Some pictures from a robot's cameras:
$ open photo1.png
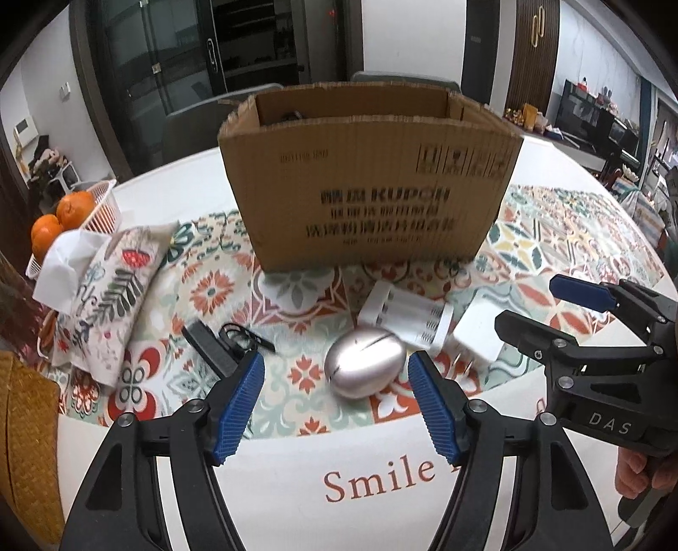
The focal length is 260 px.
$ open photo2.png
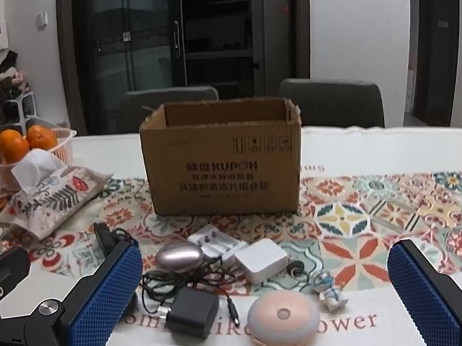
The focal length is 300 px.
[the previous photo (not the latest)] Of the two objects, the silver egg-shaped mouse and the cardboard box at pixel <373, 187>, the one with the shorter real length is the silver egg-shaped mouse.
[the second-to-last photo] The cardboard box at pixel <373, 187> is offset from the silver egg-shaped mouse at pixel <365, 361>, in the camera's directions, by 0.7 centimetres right, 12.5 centimetres up and 0.5 centimetres forward.
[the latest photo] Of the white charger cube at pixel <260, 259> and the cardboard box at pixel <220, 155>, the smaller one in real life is the white charger cube.
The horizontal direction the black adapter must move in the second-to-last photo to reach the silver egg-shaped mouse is right.
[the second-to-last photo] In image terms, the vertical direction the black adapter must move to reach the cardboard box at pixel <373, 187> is up.
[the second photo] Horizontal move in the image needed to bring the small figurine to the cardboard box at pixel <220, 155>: left.
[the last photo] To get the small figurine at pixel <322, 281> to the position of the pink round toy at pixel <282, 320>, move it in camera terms 4.6 centimetres left, 1.6 centimetres down and 5.4 centimetres back.
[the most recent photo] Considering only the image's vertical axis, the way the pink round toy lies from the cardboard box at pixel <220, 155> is down.
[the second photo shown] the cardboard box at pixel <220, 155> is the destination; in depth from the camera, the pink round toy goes farther
